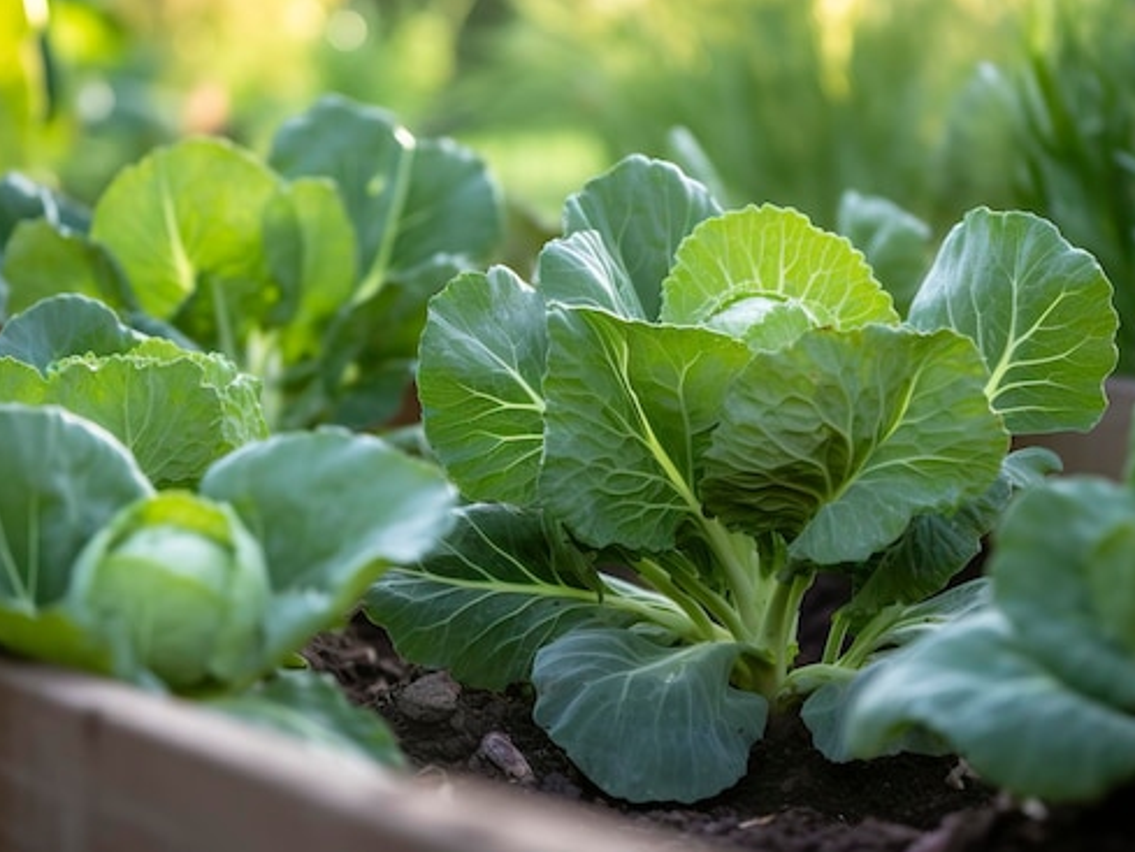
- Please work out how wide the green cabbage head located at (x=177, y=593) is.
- 11 cm
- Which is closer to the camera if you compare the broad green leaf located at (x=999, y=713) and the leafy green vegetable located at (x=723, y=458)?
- The broad green leaf
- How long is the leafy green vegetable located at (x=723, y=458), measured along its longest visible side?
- 47 cm
